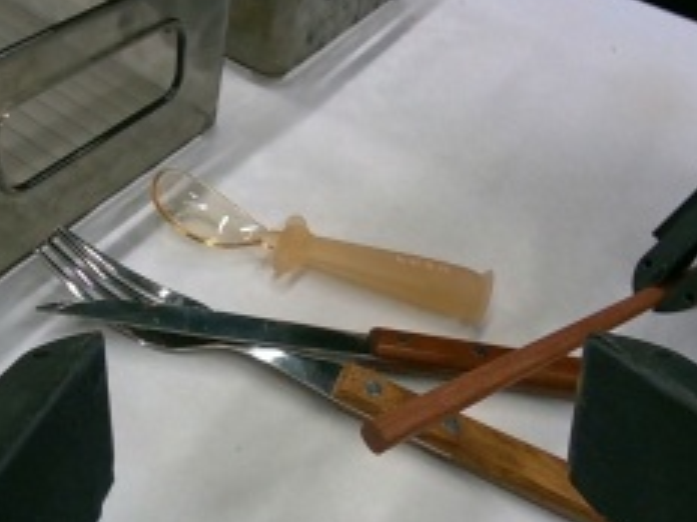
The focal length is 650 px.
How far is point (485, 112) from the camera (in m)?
0.34
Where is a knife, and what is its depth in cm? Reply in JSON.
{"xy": [398, 349], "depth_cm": 21.5}
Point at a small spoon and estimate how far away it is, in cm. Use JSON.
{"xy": [437, 286], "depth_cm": 23.2}
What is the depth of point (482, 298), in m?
0.23
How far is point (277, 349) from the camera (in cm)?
21.3
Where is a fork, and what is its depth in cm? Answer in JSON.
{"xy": [497, 457], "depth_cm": 19.8}
